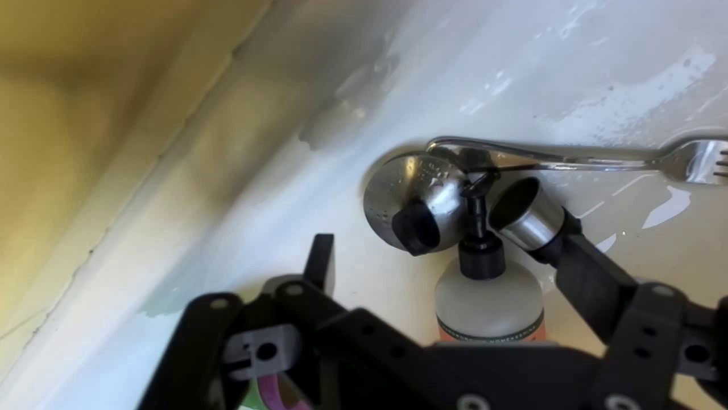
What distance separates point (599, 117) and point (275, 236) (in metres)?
0.225

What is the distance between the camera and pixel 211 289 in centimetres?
34.8

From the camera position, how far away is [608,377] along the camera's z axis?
0.076 m

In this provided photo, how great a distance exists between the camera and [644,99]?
22.2 centimetres

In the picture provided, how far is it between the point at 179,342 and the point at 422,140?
19.1 centimetres

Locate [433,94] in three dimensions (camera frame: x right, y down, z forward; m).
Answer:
(0.038, -0.065, 0.242)

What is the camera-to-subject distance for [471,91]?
23.7 centimetres

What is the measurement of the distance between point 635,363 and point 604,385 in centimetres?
1.3

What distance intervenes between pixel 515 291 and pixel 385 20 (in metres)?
0.166

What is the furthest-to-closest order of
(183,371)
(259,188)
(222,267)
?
1. (222,267)
2. (259,188)
3. (183,371)

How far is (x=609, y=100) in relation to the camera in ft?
0.739

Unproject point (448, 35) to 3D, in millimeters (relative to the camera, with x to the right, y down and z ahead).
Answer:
(44, -93, 226)

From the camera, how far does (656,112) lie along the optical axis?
0.223m

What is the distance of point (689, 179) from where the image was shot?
22.2cm

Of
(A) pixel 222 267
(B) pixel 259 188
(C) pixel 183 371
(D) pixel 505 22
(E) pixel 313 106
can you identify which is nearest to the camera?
(C) pixel 183 371

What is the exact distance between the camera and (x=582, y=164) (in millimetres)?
237

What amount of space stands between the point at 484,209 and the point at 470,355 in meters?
0.142

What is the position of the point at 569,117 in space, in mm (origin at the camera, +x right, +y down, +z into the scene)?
(112, -50, 233)

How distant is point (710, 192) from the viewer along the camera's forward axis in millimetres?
236

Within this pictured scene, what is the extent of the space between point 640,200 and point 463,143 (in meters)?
0.110

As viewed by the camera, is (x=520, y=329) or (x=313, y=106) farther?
(x=313, y=106)

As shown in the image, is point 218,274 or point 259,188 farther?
point 218,274

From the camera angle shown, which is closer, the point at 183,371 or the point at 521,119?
the point at 183,371
